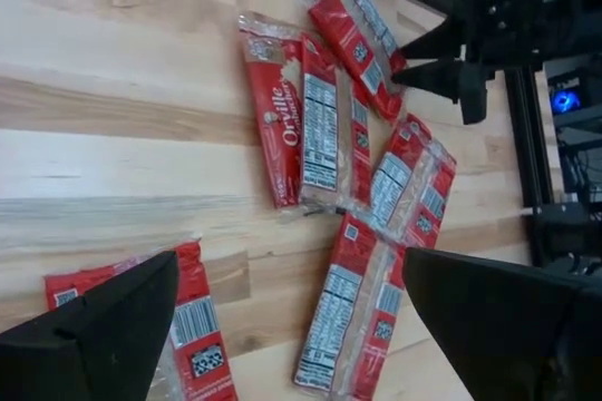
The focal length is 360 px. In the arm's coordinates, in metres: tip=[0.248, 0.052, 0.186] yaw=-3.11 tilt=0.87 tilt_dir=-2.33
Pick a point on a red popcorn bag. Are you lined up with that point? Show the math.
Red popcorn bag: pixel (193, 377)
Where the gripper would land, going straight down: (100, 277)
Offset right in the image: about 0.068 m
Offset up in the image: about -0.071 m
Image right, in the arm's axes = (cos(yaw), sin(yaw)) = (cos(-3.11), sin(-3.11)) = (-1.000, -0.032)
Image up, in the arm's axes = (-sin(yaw), cos(yaw)) = (0.032, -1.000)
Move = offset right * image right + offset up * image up = 0.068 * (-1.000, -0.032) + (-0.071) * (0.032, -1.000) = (-0.070, 0.069) m
New position = tip + move = (0.248, 0.052) + (-0.070, 0.069) = (0.178, 0.121) m
Length of the move = sqrt((-0.070)^2 + 0.069^2) = 0.098 m
Lined up (within 0.02 m)? 0.098 >= 0.02, so no
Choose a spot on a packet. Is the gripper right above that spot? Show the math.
Packet: pixel (337, 166)
Where the gripper would land, going straight down: (100, 277)
Offset right in the image: about 0.198 m
Offset up in the image: about 0.109 m
Image right, in the arm's axes = (cos(yaw), sin(yaw)) = (cos(-3.11), sin(-3.11)) = (-1.000, -0.032)
Image up, in the arm's axes = (-sin(yaw), cos(yaw)) = (0.032, -1.000)
Move = offset right * image right + offset up * image up = 0.198 * (-1.000, -0.032) + 0.109 * (0.032, -1.000) = (-0.195, -0.115) m
New position = tip + move = (0.248, 0.052) + (-0.195, -0.115) = (0.053, -0.063) m
Length of the move = sqrt((-0.195)^2 + (-0.115)^2) = 0.226 m
Lined up (within 0.02 m)? 0.226 >= 0.02, so no
